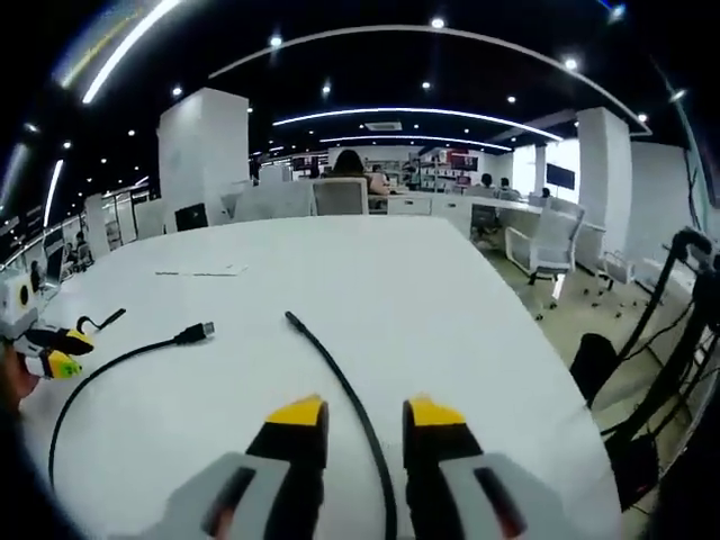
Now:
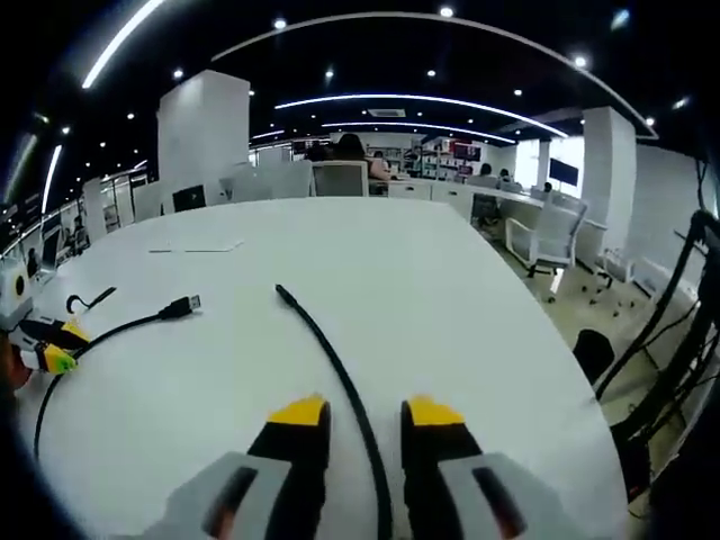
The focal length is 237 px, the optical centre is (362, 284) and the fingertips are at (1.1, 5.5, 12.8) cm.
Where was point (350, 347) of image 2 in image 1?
[355, 365]
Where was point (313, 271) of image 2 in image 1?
[318, 295]
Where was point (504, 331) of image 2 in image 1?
[498, 345]
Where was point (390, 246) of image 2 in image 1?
[391, 267]
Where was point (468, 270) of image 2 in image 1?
[465, 287]
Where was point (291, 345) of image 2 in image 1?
[301, 367]
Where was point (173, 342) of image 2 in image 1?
[189, 366]
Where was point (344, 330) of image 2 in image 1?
[350, 347]
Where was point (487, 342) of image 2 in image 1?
[482, 357]
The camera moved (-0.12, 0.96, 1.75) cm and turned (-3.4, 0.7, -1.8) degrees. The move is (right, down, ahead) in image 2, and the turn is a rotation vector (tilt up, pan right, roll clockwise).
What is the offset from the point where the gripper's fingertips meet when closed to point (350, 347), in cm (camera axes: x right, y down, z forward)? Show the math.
Match in image 1: (355, 365)
Lens distortion: small
Corrected for the turn = (355, 365) rotated by (3.4, -0.7, 1.8) degrees = (350, 349)
Disparity in y = 349 − 347 = 2 px, too small to triangulate
Depth ≈ 16.8 cm
Right of the camera = (x − centre x) × depth ÷ focal length = (350 − 362) × 16.8 ÷ 237 = -0.9 cm
Down from the camera = (y − centre y) × depth ÷ focal length = (347 − 284) × 16.8 ÷ 237 = 4.5 cm
Offset = (right, down, depth) − fingertips = (-0.9, 4.5, 16.8) − (1.1, 5.5, 12.8) = (-2.0, -1.0, 4.0) cm
Between the fingers? no
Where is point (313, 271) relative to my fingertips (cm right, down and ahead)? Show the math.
Match in image 1: (318, 295)
Lens distortion: small
Corrected for the turn = (318, 295) rotated by (3.4, -0.7, 1.8) degrees = (315, 280)
Disparity in y = 280 − 271 = 9 px, too small to triangulate
Depth ≈ 27.8 cm
Right of the camera ≈ -5.9 cm
Down from the camera ≈ -1.6 cm
Offset = (right, down, depth) − fingertips = (-5.9, -1.6, 27.8) − (1.1, 5.5, 12.8) = (-7.0, -7.1, 15.0) cm
Between the fingers? no
